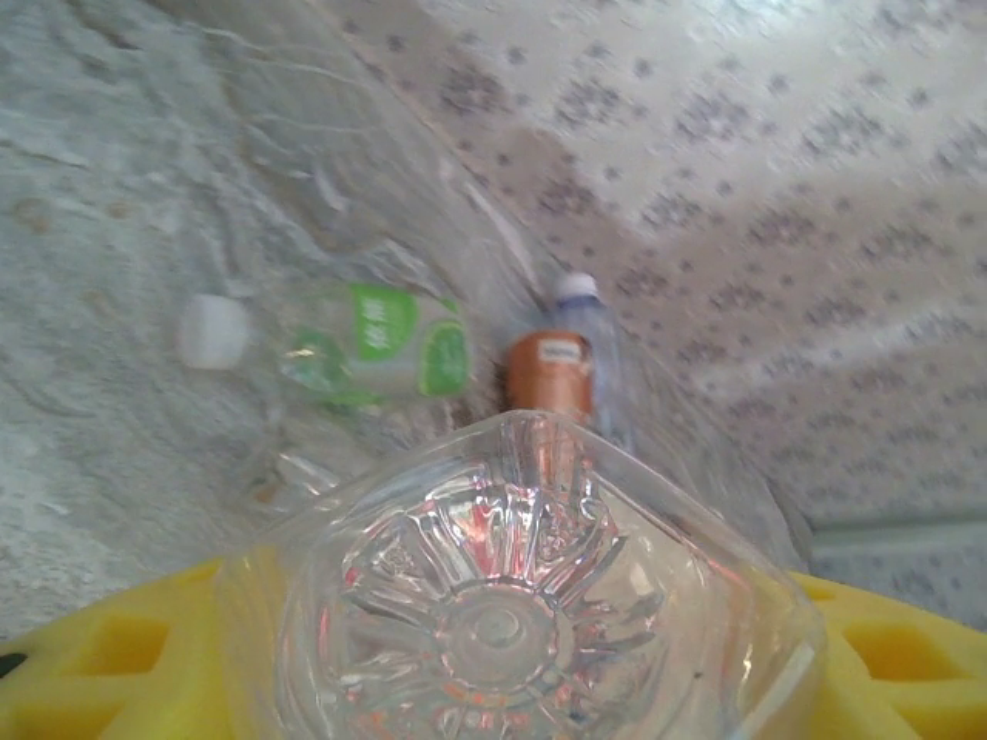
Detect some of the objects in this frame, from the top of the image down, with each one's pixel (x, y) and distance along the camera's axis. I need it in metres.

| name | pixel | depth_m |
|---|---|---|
| transparent plastic bag | [156, 153] | 0.296 |
| orange brown bottle | [551, 370] | 0.395 |

